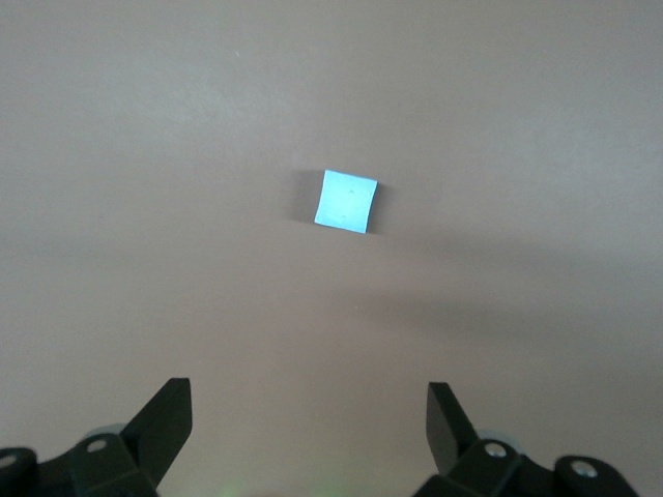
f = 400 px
Q1. How do the surface at (50, 183) and the surface at (260, 483) compare, which is closer to the camera?
A1. The surface at (50, 183).

Q2. What's the range from the camera to the surface at (406, 59)?
A2. 481 mm.

Q3. what depth is the surface at (78, 33) at
A3. 480 mm.

Q4. Find the distance between the surface at (449, 337) and the camera.
A4. 551 mm.

Q5. Please tell me the depth of the surface at (377, 84) as seen from the camera.
A5. 488 mm.

